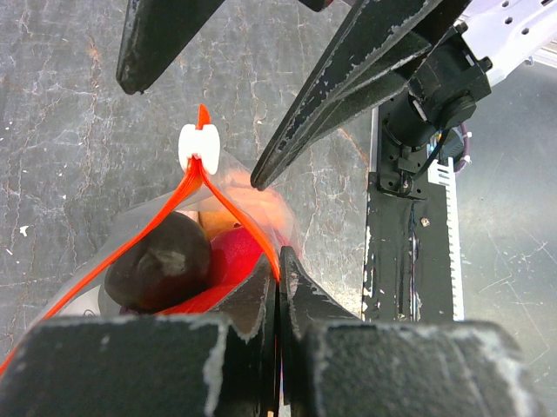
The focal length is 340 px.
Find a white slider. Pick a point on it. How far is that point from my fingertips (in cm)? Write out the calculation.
Where the fingertips would meet: pixel (278, 251), depth ≈ 14.9 cm
White slider: pixel (197, 143), depth ≈ 10.3 cm
Forward = object depth − fingertip depth = 10.3 − 14.9 = -4.6 cm
Right of the fingertips ≈ -2.4 cm
Down from the fingertips ≈ -3.9 cm
Distance = √(forward² + right² + down²) = √((-4.6)² + (-2.4)² + (-3.9)²) = 6.5 cm
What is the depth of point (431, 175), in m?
0.465
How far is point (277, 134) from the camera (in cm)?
11.2
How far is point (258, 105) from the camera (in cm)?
44.2
